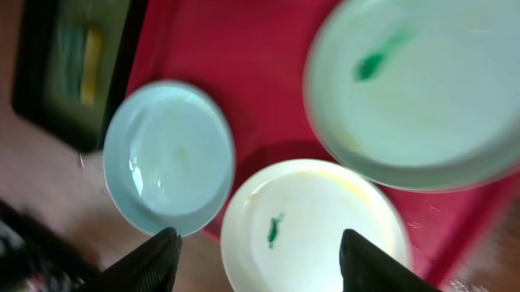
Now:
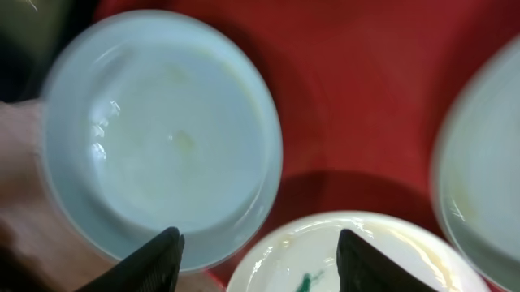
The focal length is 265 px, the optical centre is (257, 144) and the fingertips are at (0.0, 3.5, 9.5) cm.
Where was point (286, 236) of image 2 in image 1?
[251, 196]
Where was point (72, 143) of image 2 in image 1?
[122, 172]
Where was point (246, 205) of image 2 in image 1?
[223, 182]
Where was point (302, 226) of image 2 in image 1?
[259, 185]
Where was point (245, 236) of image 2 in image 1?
[223, 199]
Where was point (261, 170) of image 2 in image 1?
[226, 158]
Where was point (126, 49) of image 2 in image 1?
[142, 109]
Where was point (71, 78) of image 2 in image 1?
[116, 134]
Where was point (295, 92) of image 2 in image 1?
[234, 106]
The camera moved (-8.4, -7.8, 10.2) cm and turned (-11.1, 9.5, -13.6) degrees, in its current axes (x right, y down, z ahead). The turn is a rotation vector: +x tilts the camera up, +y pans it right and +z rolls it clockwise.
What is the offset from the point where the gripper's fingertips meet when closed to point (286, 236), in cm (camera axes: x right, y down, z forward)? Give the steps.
Same point in image 1: (251, 196)
Lens distortion: small
Corrected for the turn = (251, 196) rotated by (11.1, -9.5, 13.6) degrees = (201, 137)
Shift in y = 137 − 236 = -99 px
Pixels from centre = 137 − 144 = -7 px
Depth = (focal length × move down − pixels from centre × move ahead) / shift = (265 × (-7.8) − (-7) × 10.2) / (-99) = (-2067 − (-71.4)) / (-99) = -1995.6 / (-99) = 20.2 cm
Right of the camera = (x − centre x) × depth / focal length = (286 − 257) × 20.2 / 265 = 2.2 cm
Down from the camera = (y − centre y) × depth / focal length = (236 − 144) × 20.2 / 265 = 7.0 cm
Offset = (right, down, depth) − fingertips = (2.2, 7.0, 20.2) − (0.0, 3.5, 9.5) = (2.2, 3.5, 10.7) cm
Would closing now pinch that exact spot? no
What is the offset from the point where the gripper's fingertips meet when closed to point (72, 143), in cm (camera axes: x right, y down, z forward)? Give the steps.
Same point in image 1: (122, 172)
Lens distortion: small
Corrected for the turn = (122, 172) rotated by (11.1, -9.5, 13.6) degrees = (63, 79)
Shift in y = 79 − 143 = -64 px
Pixels from centre = 79 − 144 = -65 px
Depth = (focal length × move down − pixels from centre × move ahead) / shift = (265 × (-7.8) − (-65) × 10.2) / (-64) = (-2067 − (-663)) / (-64) = -1404 / (-64) = 21.9 cm
Right of the camera ≈ -15.5 cm
Down from the camera ≈ -0.2 cm
Offset = (right, down, depth) − fingertips = (-15.5, -0.2, 21.9) − (0.0, 3.5, 9.5) = (-15.5, -3.7, 12.4) cm
Would closing now pinch that exact spot? no
